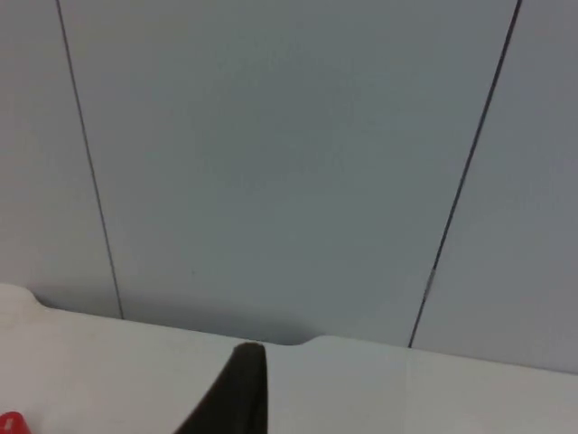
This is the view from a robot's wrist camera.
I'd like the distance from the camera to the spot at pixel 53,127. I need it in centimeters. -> 60.2 cm
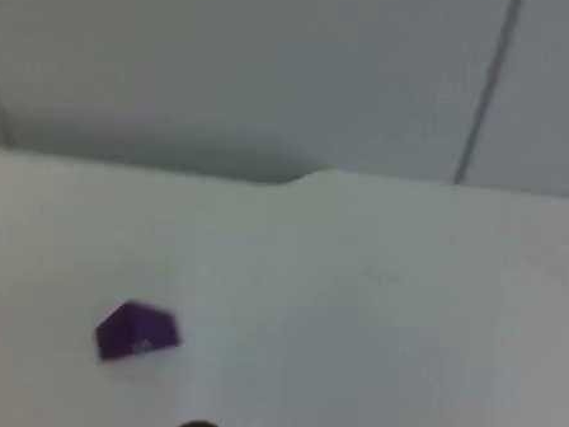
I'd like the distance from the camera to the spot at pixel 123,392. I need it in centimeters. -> 53.3 cm
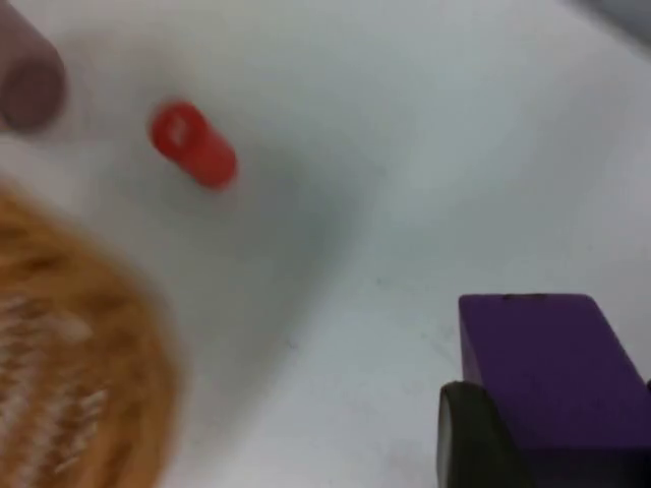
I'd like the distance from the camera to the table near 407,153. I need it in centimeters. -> 39.8 cm
